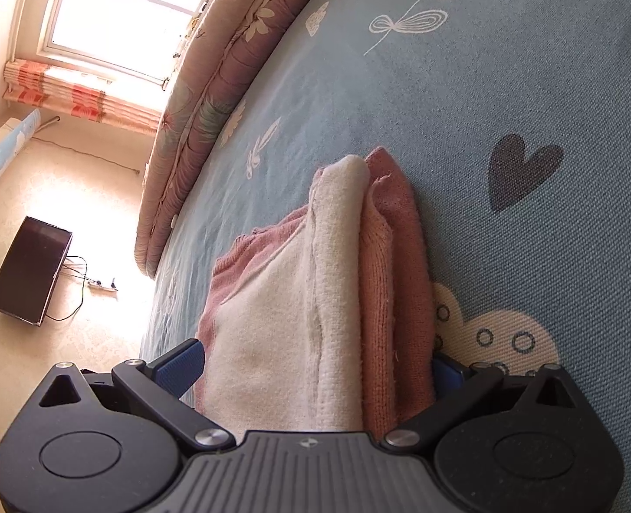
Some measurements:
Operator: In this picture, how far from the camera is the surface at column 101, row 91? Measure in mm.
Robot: 1941 mm
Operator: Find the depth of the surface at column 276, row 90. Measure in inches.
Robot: 20.1 in
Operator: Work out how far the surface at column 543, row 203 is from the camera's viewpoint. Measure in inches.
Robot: 4.1 in
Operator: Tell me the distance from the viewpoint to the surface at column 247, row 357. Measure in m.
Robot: 0.197 m
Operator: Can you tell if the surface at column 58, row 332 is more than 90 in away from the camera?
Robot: No
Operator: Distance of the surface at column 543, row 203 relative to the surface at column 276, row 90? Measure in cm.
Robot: 51.2 cm
